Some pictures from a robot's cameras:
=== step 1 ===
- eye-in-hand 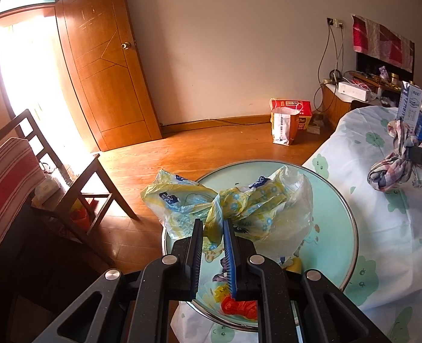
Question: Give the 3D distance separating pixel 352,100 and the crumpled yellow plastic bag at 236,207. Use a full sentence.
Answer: The distance separating pixel 352,100 and the crumpled yellow plastic bag at 236,207 is roughly 140.8 cm.

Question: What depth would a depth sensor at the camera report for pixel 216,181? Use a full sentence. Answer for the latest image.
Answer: Along the camera's viewing axis, pixel 216,181 is 26.4 cm out.

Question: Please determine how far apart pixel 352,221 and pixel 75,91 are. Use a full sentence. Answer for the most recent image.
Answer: The real-world distance between pixel 352,221 and pixel 75,91 is approximately 215.2 cm.

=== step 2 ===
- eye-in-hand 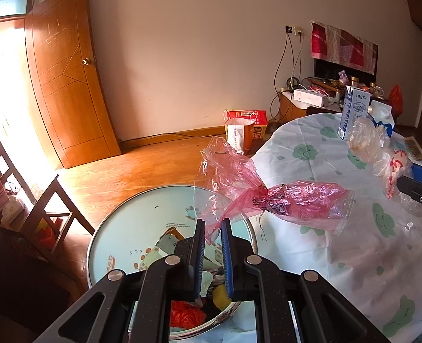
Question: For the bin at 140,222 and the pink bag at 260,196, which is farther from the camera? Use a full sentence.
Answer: Looking at the bin at 140,222 and the pink bag at 260,196, the one further back is the bin.

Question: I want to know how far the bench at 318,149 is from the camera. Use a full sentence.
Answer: The distance from the camera to the bench at 318,149 is 31.6 cm.

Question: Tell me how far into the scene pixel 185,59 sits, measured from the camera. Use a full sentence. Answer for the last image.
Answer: The camera sees pixel 185,59 at a depth of 134.4 cm.

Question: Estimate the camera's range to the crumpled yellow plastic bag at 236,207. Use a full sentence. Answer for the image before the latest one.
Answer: The crumpled yellow plastic bag at 236,207 lies at roughly 12.2 cm from the camera.

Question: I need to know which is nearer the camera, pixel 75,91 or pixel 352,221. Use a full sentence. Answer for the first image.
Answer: Between pixel 75,91 and pixel 352,221, the one more in the foreground is pixel 352,221.

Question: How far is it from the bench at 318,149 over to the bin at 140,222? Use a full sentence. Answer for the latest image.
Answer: Between the bench at 318,149 and the bin at 140,222, the distance is 35.0 cm.

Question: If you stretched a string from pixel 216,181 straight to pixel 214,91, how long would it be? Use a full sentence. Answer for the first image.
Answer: Between pixel 216,181 and pixel 214,91, the distance is 146.9 cm.

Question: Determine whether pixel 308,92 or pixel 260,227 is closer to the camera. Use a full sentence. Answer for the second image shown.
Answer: Of pixel 308,92 and pixel 260,227, the lower depth value goes to pixel 260,227.

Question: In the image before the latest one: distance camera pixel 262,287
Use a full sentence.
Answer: The camera sees pixel 262,287 at a depth of 5.8 cm.

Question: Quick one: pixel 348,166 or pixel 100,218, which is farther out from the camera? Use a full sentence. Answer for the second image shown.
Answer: Between pixel 100,218 and pixel 348,166, the one lying at greater depth is pixel 100,218.

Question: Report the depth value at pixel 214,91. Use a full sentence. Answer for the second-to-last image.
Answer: The distance between the lens and pixel 214,91 is 154.5 cm.

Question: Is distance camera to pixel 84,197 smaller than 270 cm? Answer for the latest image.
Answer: Yes.

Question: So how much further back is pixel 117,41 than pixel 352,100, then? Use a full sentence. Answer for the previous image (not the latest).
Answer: How much farther pixel 117,41 is than pixel 352,100 from the camera: 16.1 cm.

